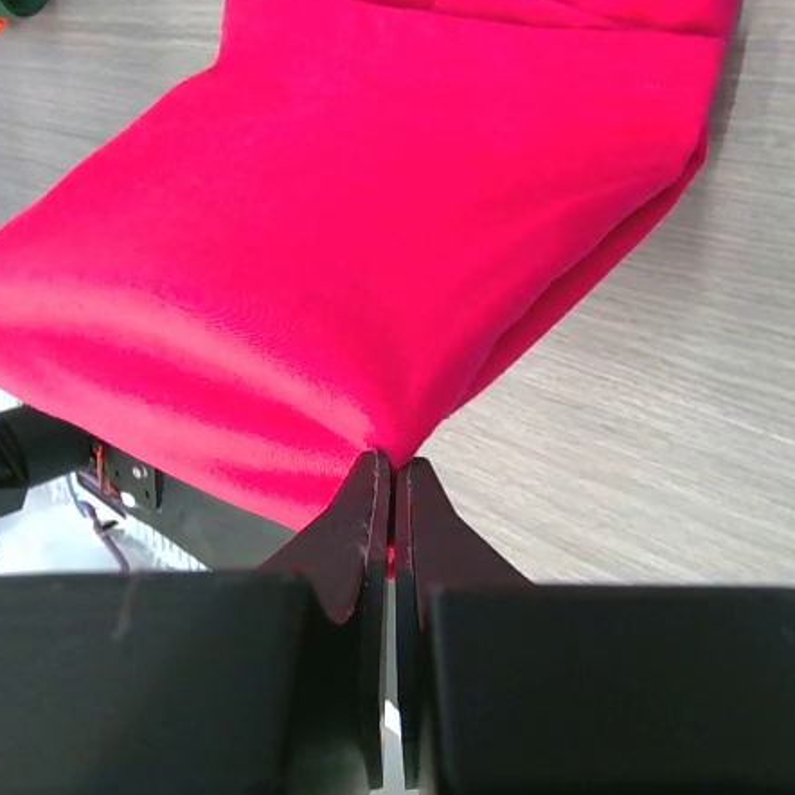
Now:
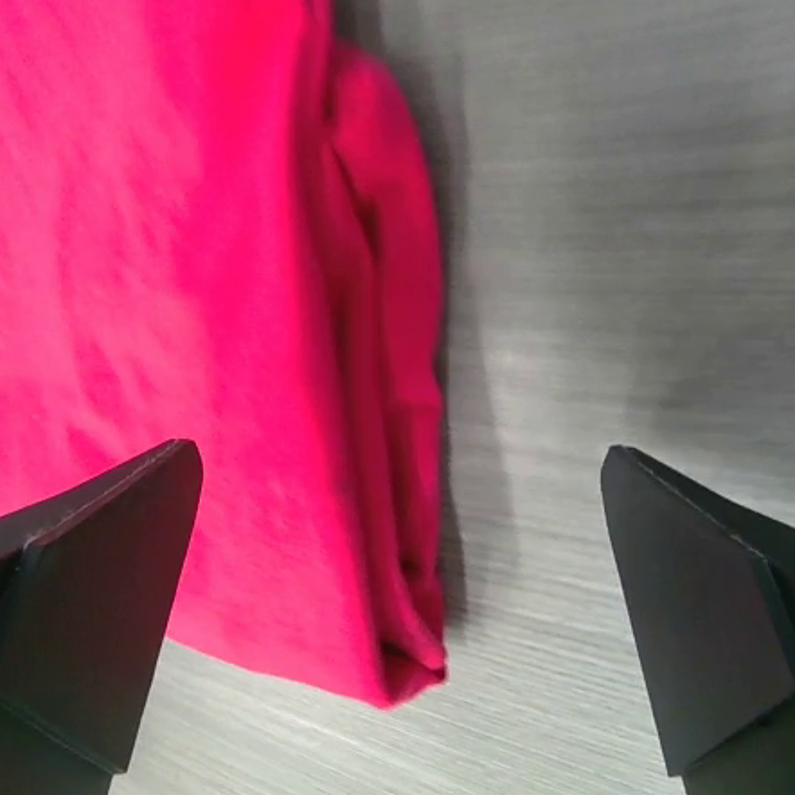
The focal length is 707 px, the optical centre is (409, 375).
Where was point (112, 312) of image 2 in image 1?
out of view
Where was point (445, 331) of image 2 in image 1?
out of view
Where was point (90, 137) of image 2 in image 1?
out of view
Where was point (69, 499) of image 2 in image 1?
on the gripper
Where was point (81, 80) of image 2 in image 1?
out of view
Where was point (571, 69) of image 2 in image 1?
out of view
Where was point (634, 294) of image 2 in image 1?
out of view
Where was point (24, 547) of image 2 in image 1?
on the gripper
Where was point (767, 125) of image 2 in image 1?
out of view
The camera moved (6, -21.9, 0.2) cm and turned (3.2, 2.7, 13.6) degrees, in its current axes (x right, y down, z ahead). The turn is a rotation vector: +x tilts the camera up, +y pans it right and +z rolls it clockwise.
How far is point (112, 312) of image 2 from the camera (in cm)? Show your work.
In image 1: out of view, so can't triangulate
Depth by eye ≈ 19.8 cm
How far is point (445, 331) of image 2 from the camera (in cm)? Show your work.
In image 1: out of view, so can't triangulate
Depth by eye ≈ 17.5 cm
